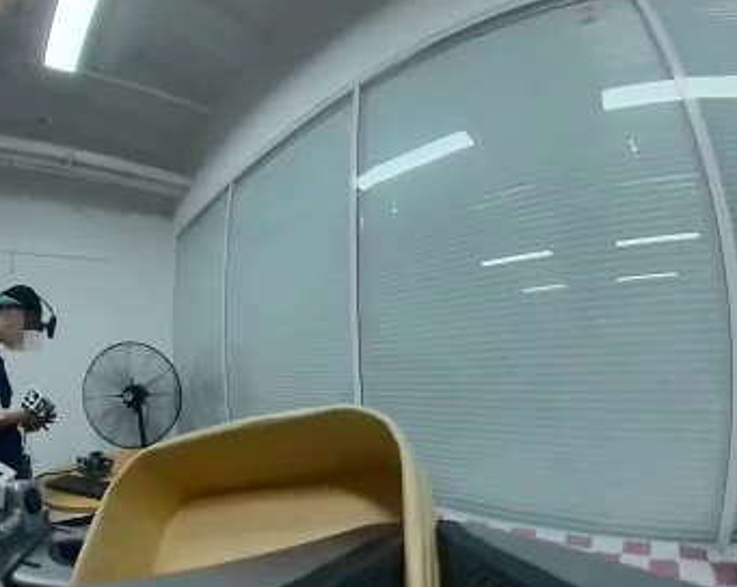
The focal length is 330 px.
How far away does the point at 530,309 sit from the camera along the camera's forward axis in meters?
0.764

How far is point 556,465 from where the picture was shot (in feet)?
2.097

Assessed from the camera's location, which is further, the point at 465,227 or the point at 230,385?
the point at 230,385

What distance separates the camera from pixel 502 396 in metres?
0.774

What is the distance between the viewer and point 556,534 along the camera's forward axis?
0.553 m

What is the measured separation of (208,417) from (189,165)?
213.2 centimetres

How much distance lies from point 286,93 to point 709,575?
8.267 ft

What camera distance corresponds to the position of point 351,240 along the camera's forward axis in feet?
4.077

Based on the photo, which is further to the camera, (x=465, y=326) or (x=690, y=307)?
(x=465, y=326)

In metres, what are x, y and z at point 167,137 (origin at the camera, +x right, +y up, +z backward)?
(-1.849, 1.470, -2.817)

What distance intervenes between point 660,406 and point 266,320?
1561 mm

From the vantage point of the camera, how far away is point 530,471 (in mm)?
679

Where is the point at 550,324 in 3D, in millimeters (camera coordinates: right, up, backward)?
(445, -65, -723)

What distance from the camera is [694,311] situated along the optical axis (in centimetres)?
49.4

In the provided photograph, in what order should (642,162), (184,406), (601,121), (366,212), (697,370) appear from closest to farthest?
(697,370), (642,162), (601,121), (366,212), (184,406)

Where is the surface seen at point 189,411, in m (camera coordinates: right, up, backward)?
(-1.370, -0.814, -2.252)

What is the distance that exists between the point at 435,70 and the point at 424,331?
0.958 metres

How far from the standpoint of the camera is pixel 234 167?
2079mm

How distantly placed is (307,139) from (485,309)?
4.038 feet

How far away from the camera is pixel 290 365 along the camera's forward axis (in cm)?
141.1

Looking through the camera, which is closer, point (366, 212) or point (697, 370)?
point (697, 370)

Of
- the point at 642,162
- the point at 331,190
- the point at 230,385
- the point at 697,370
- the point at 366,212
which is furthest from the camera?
the point at 230,385

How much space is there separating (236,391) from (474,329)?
142.0cm
